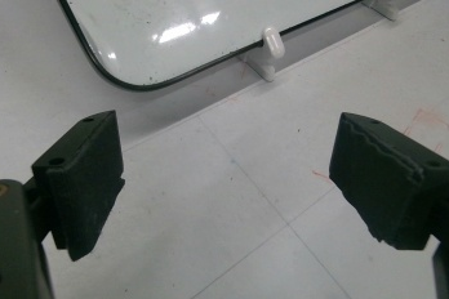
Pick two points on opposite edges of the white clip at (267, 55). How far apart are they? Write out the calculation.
Physical size ≈ 3.0 cm
Edges: (255, 70), (280, 40)
Size in the image = √((280 − 255)² + (70 − 40)²) = 39 px
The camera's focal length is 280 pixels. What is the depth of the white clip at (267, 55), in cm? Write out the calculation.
Distance = focal length × physical size ÷ size in the image = 280 × 3.0 ÷ 39 = 21.5 cm
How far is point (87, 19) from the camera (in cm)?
14.6
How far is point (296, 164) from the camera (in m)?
0.18
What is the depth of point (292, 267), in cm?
14.7
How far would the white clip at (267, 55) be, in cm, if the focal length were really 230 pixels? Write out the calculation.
Distance = focal length × physical size ÷ size in the image = 230 × 3.0 ÷ 39 = 17.7 cm
